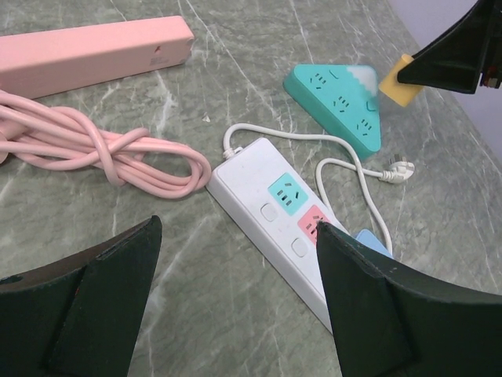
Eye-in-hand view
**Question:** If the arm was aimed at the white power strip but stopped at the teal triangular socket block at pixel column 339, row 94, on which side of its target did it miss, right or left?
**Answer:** right

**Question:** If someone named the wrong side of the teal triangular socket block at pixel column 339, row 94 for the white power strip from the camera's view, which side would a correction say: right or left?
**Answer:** left

